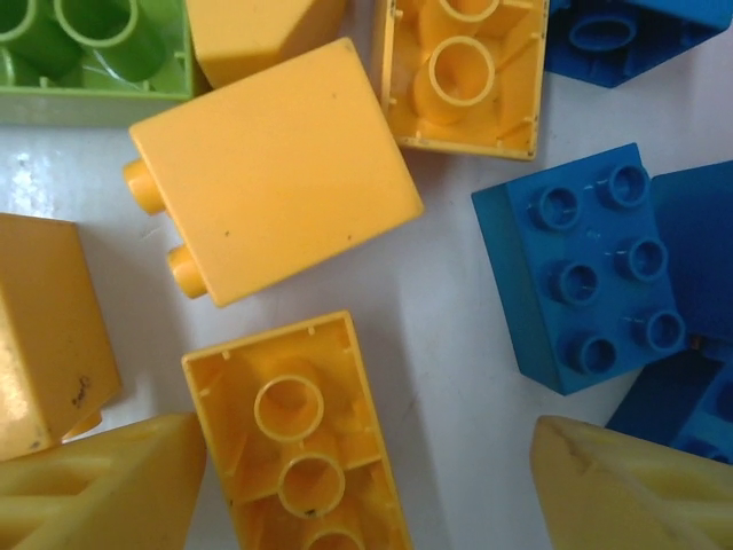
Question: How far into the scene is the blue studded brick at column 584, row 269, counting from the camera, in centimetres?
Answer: I'd say 9.5 cm.

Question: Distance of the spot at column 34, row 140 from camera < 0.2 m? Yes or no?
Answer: Yes

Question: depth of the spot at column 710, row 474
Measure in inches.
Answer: Close to 2.6 in.

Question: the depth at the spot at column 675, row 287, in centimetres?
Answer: It's roughly 10.3 cm from the lens.

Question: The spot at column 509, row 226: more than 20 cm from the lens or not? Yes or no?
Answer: No

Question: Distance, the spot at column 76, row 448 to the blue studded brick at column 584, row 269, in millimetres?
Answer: About 101 mm, straight-line.

